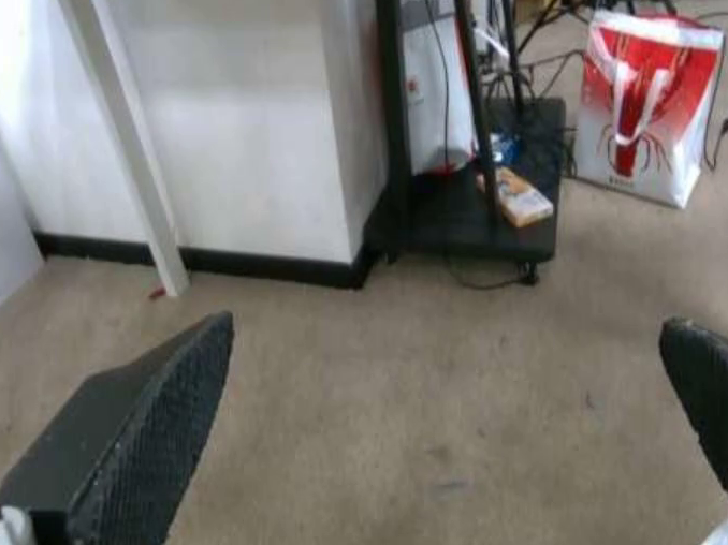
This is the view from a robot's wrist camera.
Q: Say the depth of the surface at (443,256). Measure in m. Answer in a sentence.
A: In camera coordinates, the surface at (443,256) has a depth of 1.161 m.
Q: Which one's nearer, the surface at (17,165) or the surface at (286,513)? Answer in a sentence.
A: Depth-wise, of the surface at (17,165) and the surface at (286,513), the nearer is the surface at (286,513).
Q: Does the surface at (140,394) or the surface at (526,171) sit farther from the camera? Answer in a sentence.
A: Measured from the camera, the farther of the surface at (140,394) and the surface at (526,171) is the surface at (526,171).
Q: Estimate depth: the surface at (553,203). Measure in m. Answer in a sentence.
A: From the viewpoint of this photo, the surface at (553,203) is 1.114 m away.
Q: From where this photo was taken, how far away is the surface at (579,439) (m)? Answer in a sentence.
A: From the viewpoint of this photo, the surface at (579,439) is 0.778 m away.
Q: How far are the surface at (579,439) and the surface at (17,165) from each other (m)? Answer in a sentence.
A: The Euclidean distance from the surface at (579,439) to the surface at (17,165) measures 1.346 m.
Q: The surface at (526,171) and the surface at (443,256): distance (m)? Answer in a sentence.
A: A string stretched from the surface at (526,171) to the surface at (443,256) would measure 0.252 m.
